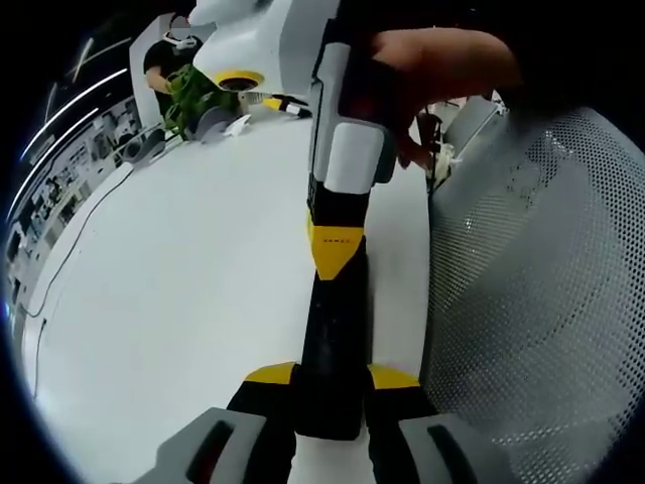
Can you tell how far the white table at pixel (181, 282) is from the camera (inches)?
6.4
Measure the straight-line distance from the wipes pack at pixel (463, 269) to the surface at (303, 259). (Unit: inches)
not in this picture
